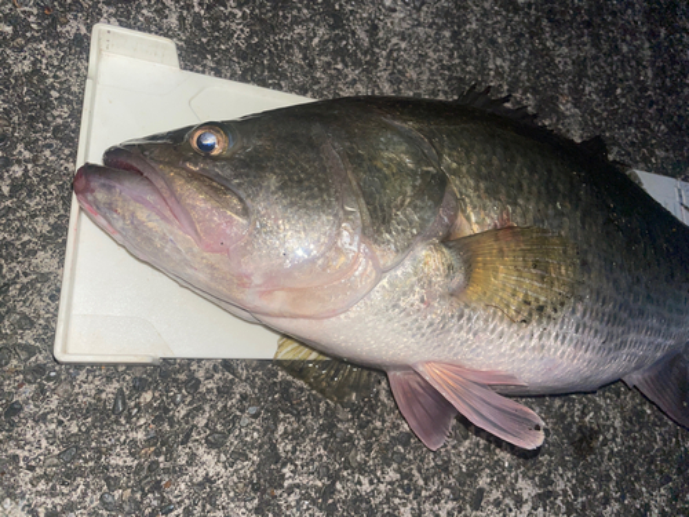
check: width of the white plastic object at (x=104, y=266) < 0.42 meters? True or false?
true
